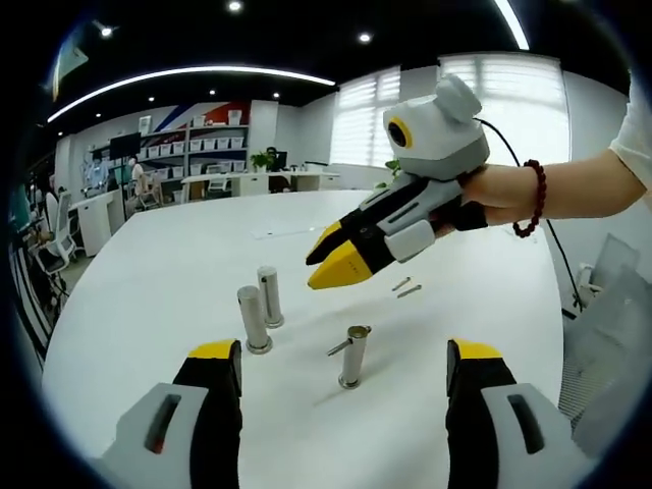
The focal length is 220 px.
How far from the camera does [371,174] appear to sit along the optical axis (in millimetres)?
3402

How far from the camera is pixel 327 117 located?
4.166 meters

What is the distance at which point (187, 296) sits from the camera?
230mm

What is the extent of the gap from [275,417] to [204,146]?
17.626 feet

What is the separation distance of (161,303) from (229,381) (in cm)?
23.7

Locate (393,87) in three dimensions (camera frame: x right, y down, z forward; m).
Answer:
(0.847, -2.593, 2.675)

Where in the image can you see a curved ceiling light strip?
(221, 69)

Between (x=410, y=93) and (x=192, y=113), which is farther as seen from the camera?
(x=192, y=113)

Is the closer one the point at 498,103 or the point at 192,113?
the point at 498,103

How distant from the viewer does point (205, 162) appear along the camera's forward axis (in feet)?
12.869

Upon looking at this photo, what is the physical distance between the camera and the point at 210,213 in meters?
0.631

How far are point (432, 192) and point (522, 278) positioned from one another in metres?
0.417

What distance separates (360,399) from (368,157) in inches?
146.40

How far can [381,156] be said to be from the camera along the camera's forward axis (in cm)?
319.1

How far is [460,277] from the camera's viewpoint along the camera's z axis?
1.153 ft

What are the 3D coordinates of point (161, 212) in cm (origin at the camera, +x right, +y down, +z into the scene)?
(-71.8, -14.4, 63.0)

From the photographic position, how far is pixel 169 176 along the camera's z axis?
3.510 metres
